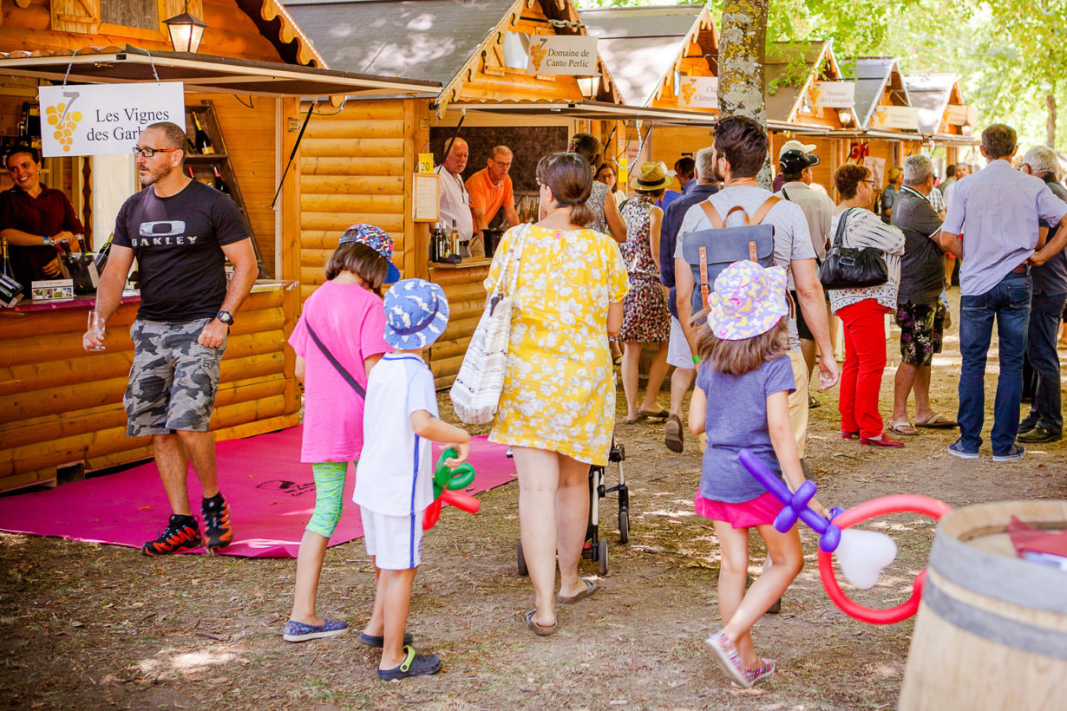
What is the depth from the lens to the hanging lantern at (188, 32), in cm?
766.4
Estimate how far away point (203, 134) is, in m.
9.477
